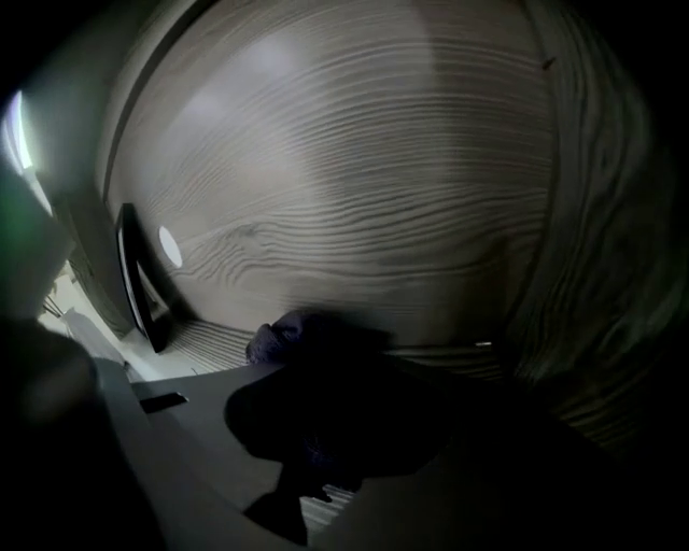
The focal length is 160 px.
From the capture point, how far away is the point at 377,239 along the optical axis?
0.235ft

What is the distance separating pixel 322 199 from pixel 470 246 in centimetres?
7.2

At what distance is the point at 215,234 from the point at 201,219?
0.015 meters

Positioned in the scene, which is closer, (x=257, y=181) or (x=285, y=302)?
(x=257, y=181)

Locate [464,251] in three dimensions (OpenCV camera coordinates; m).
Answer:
(0.056, -0.011, 0.067)

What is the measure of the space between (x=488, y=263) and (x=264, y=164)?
0.118 meters

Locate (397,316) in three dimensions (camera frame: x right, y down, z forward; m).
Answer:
(0.032, 0.027, 0.096)

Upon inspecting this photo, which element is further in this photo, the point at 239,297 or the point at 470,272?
the point at 239,297

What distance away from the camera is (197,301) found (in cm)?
14.0

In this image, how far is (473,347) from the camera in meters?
0.099

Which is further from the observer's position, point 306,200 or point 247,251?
point 247,251

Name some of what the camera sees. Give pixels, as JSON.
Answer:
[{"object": "round white sticker", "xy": [169, 248]}, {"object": "cloth", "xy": [277, 335]}]

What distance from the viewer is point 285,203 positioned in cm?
7.0

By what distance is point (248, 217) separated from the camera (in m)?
0.078

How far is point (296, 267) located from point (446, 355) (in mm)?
123

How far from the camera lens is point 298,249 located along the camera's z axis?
0.082 meters

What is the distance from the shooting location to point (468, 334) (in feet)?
0.312

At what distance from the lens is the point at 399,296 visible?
87mm
